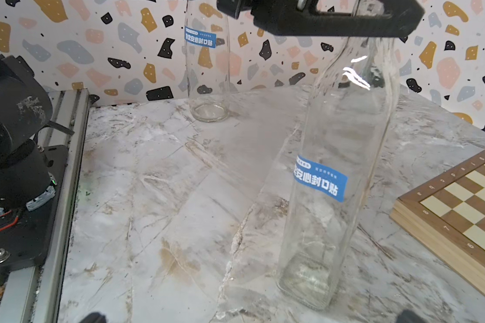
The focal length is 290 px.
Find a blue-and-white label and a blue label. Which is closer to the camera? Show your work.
Blue-and-white label: at (314, 176), depth ≈ 21.5 cm
Blue label: at (201, 38), depth ≈ 44.9 cm
Comparison: 21.5 < 44.9
Answer: blue-and-white label
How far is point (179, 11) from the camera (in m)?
0.597
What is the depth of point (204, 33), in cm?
44.5
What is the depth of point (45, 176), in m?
0.348
